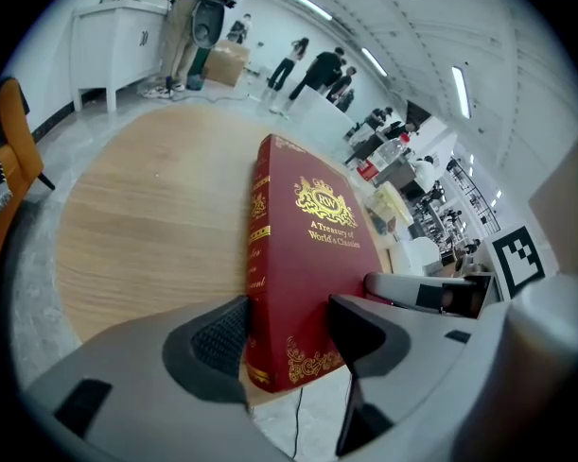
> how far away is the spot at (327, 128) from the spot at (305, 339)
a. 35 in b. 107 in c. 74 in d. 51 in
b
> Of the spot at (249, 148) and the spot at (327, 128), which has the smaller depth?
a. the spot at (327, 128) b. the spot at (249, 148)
b
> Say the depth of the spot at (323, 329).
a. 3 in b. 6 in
a
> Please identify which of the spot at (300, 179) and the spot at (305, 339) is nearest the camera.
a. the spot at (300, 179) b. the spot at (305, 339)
b
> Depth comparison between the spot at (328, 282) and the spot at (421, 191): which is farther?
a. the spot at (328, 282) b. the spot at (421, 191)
b
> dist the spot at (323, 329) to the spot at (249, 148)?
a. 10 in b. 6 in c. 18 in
a
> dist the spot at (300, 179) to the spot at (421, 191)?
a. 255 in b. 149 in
b
